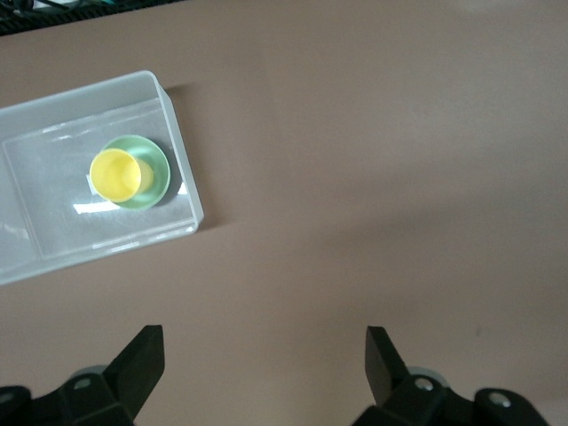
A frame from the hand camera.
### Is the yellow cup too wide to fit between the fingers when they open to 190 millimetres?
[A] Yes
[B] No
[B] No

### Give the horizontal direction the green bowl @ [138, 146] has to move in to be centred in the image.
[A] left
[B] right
[B] right

